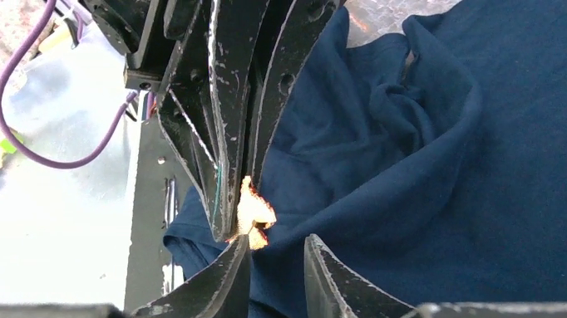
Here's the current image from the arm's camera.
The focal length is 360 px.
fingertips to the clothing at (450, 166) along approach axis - 9 cm
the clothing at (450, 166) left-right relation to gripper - right
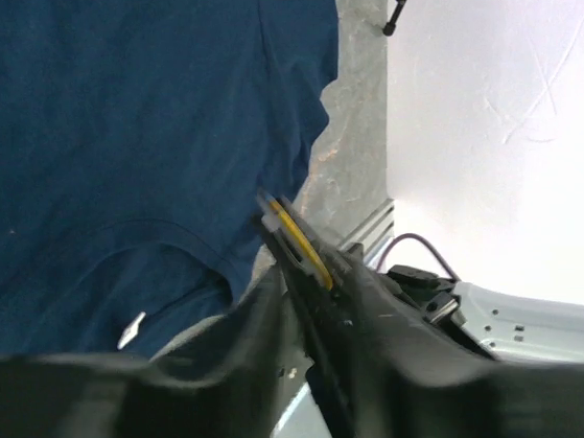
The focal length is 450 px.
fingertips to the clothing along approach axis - 10 cm
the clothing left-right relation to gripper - left
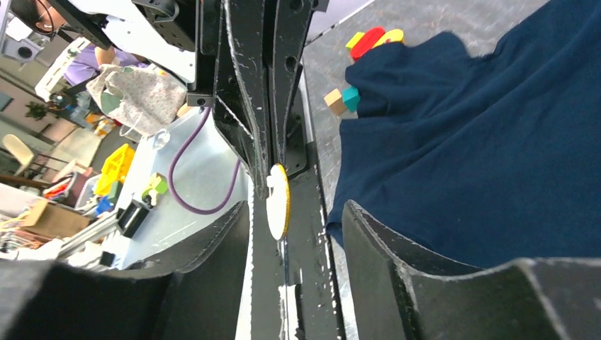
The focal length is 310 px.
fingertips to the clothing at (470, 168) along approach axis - 11 cm
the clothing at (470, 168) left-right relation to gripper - right
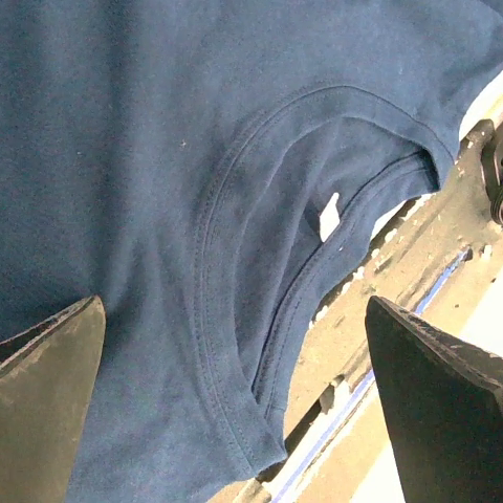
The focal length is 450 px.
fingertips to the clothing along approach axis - 3 cm
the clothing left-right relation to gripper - left
